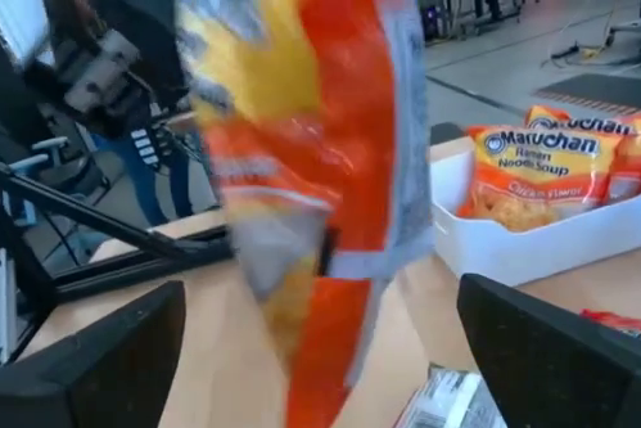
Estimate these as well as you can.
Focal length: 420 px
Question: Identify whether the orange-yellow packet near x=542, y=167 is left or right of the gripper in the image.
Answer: For the orange-yellow packet near x=542, y=167, it's right.

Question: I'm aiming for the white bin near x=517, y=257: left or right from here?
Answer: That's right.

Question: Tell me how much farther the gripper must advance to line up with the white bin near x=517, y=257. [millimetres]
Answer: Around 230mm to go.

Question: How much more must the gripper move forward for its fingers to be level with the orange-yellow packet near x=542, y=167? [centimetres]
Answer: About 27.0cm along the axis.

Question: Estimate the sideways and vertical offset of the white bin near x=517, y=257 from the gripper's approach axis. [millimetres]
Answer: The gripper should go 192mm right and 91mm down.

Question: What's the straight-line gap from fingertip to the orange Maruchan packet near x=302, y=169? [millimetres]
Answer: That's about 40mm.

